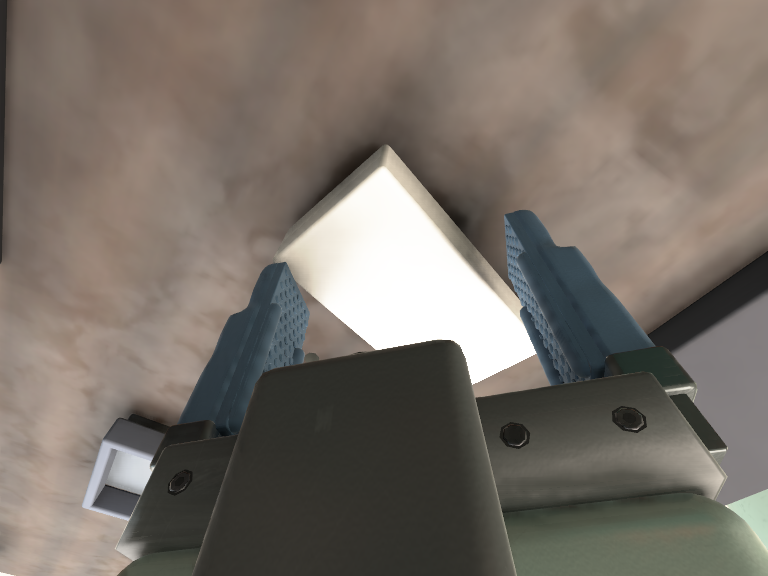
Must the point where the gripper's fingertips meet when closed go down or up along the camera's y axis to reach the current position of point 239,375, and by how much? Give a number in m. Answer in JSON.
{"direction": "down", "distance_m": 0.032}

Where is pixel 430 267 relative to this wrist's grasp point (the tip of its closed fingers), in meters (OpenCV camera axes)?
(0.012, 0.000, -0.005)

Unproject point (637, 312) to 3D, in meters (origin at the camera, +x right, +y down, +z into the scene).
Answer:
(0.125, 0.012, 0.195)

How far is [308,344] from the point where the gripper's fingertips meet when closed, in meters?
0.09

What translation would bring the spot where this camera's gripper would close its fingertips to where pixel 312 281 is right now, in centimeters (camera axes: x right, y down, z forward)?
(-3.5, 0.6, 0.2)

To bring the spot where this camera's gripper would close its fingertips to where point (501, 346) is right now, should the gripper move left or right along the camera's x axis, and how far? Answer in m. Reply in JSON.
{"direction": "right", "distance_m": 0.046}

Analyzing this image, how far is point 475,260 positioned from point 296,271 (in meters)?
0.07

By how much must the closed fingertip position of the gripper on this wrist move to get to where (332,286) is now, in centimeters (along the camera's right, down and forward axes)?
(-2.7, 0.8, 0.3)

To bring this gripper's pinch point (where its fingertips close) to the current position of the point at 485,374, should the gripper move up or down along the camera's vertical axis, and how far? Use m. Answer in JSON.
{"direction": "down", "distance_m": 0.049}

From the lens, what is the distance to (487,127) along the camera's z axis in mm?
148

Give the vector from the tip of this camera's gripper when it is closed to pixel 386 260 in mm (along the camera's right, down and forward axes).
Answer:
(-5, -2, -5)

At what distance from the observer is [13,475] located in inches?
13.03

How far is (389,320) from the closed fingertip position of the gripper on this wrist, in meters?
0.03

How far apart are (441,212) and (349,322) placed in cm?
6.1

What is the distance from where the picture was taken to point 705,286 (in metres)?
0.18

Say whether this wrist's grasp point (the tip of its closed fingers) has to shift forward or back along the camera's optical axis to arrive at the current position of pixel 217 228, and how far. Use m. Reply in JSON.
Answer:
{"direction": "forward", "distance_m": 0.023}

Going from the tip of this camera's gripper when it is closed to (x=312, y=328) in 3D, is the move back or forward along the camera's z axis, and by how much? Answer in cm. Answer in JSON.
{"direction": "forward", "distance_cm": 5.6}

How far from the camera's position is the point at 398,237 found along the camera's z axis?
14.6cm

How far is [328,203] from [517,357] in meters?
0.11

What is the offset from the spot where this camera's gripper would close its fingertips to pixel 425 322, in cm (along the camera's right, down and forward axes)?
(1.2, 2.3, 1.2)
